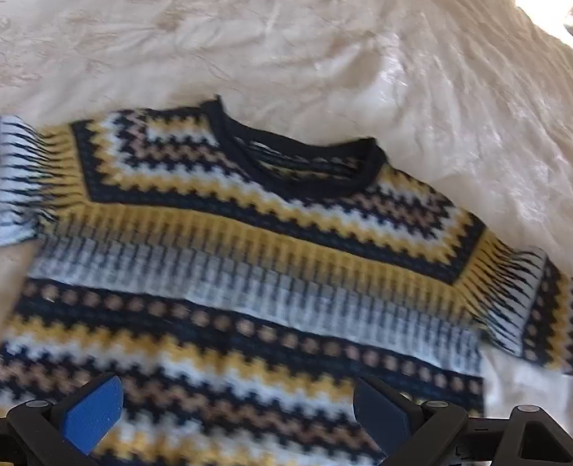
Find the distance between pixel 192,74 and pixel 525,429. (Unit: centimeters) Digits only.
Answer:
48.0
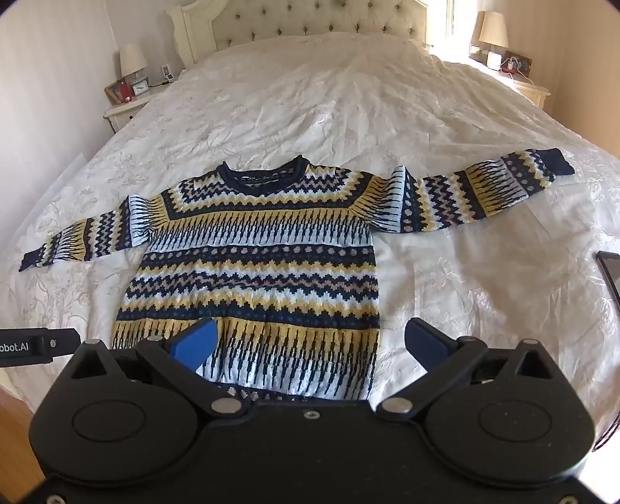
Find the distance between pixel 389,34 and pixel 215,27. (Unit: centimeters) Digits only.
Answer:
105.0
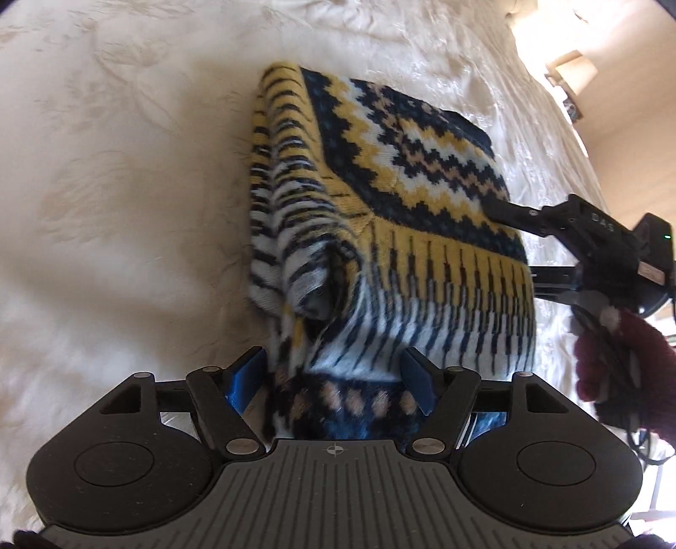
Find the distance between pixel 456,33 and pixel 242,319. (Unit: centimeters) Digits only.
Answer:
80.2
